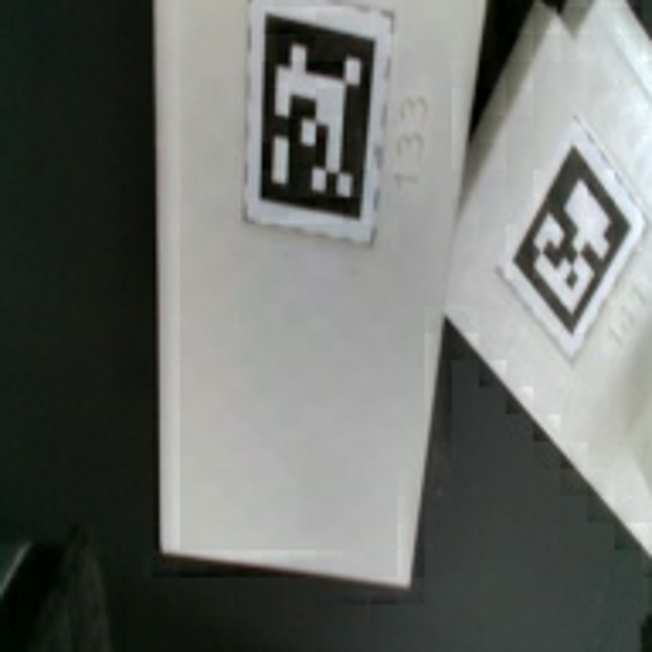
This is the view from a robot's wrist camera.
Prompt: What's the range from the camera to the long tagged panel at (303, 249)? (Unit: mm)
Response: roughly 106 millimetres

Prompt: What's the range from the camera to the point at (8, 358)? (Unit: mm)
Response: roughly 148 millimetres

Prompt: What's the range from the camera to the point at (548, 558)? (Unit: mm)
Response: roughly 164 millimetres

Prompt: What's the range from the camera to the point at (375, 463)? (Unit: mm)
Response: roughly 118 millimetres

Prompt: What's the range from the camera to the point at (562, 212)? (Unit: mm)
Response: roughly 123 millimetres

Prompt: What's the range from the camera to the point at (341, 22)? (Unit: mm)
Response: roughly 94 millimetres

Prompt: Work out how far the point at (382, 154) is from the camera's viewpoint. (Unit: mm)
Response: roughly 100 millimetres

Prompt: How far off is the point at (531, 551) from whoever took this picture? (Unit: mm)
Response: roughly 163 millimetres

